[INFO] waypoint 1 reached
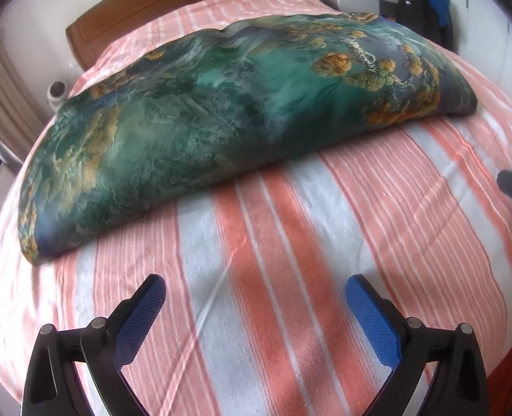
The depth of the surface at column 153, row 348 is 11.4 centimeters.
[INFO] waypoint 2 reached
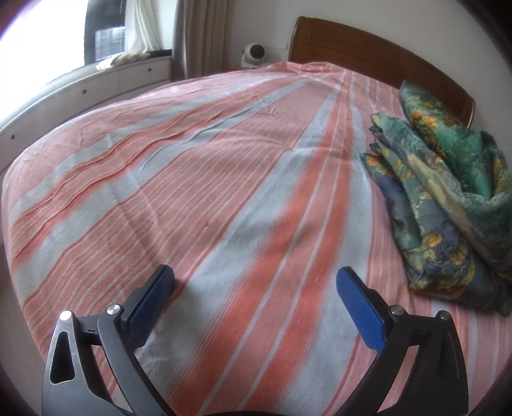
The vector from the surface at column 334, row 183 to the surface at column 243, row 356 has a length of 14.4 centimeters.
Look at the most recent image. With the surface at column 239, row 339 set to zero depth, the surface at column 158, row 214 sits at 3.6 centimeters.
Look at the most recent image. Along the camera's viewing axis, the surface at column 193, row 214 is 11.2 centimeters out.
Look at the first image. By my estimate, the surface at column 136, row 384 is 9.9 centimeters from the camera.
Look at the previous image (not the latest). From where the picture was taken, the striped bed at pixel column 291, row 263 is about 13.1 centimeters away.
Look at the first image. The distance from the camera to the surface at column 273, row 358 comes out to 10.3 centimeters.
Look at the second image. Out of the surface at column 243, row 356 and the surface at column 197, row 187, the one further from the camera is the surface at column 197, row 187.
